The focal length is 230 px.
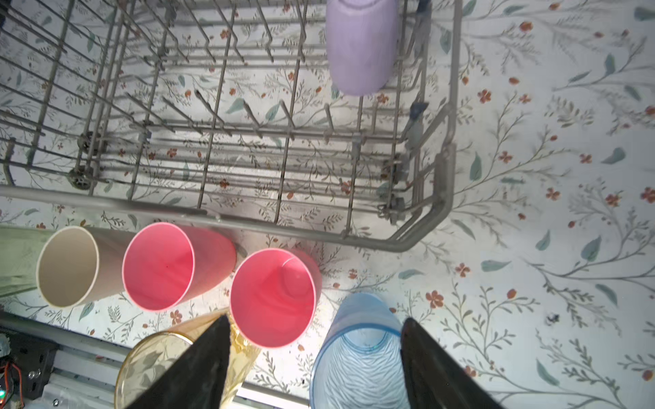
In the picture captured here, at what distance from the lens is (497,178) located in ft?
0.921

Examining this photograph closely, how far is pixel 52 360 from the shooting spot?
337 millimetres

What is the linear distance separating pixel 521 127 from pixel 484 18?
153 mm

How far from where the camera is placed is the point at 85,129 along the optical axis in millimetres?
353

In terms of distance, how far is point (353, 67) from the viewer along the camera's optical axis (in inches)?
9.05

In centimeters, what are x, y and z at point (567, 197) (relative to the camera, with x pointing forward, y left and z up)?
(26.6, -29.1, 0.3)

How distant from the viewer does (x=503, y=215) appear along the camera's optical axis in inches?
10.77

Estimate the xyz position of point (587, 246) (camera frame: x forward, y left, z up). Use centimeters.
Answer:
(25.6, -30.2, -4.8)

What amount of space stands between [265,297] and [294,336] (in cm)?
7.6

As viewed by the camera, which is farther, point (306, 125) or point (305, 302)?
point (306, 125)

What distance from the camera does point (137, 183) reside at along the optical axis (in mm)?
353

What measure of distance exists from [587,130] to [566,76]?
0.069m

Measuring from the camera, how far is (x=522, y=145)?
282 mm

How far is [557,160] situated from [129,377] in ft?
1.561

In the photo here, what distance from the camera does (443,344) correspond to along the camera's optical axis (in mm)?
263

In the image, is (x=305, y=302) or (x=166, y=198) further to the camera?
(x=166, y=198)

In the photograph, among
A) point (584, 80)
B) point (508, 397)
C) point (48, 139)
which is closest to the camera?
point (508, 397)
